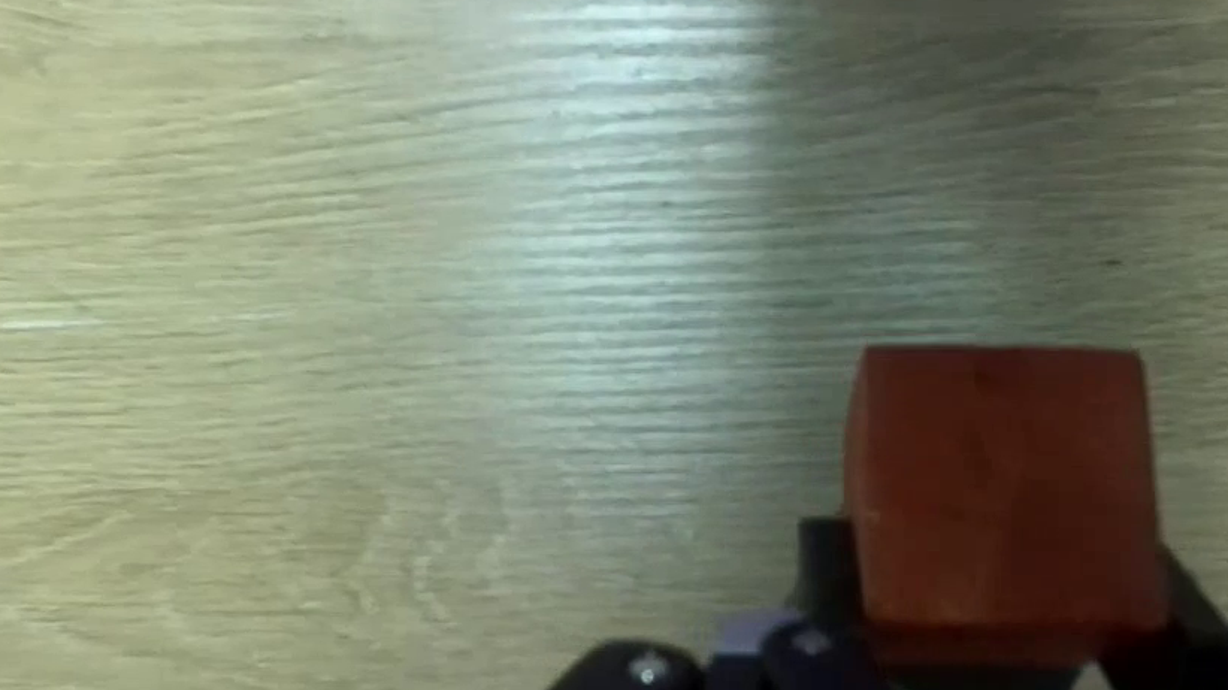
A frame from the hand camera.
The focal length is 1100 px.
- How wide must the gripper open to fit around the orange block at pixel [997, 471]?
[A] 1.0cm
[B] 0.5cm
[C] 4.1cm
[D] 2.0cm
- [C]
